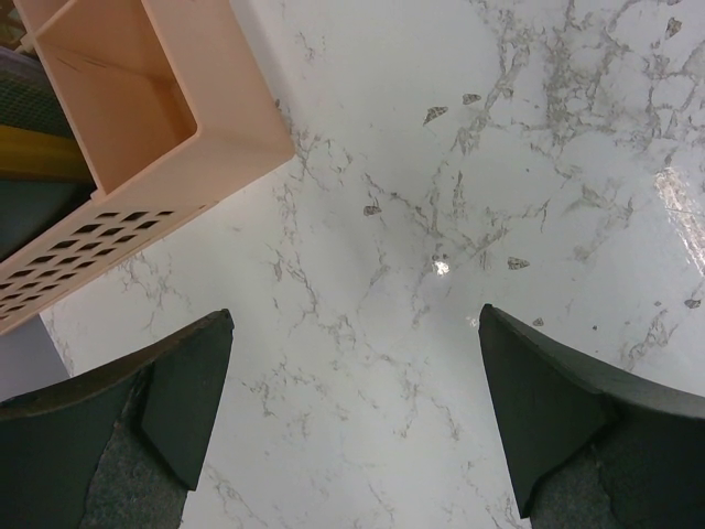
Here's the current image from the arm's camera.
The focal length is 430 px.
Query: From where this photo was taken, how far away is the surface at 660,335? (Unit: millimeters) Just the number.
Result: 213
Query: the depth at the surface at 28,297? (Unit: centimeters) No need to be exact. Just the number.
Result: 30
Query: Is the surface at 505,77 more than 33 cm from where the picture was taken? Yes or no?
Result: no
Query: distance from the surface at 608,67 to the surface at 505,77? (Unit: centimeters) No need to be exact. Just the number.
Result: 5
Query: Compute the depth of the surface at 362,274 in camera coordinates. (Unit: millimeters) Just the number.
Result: 258
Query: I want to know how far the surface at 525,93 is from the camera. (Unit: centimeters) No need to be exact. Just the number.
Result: 22
